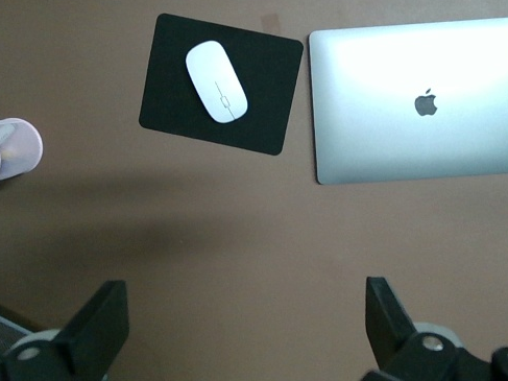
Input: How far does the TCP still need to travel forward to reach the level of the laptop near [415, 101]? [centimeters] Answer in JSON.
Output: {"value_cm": 39}
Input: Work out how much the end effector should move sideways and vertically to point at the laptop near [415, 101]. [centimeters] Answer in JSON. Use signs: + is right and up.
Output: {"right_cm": 20, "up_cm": 7}
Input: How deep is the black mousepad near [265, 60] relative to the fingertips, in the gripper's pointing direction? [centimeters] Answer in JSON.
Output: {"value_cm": 40}
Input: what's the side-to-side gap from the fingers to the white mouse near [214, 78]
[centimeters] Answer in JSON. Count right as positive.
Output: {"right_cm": -7}
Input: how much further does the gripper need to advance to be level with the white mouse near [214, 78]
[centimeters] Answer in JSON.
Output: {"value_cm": 38}
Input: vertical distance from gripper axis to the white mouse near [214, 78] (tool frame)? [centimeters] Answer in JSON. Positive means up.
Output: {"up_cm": 10}
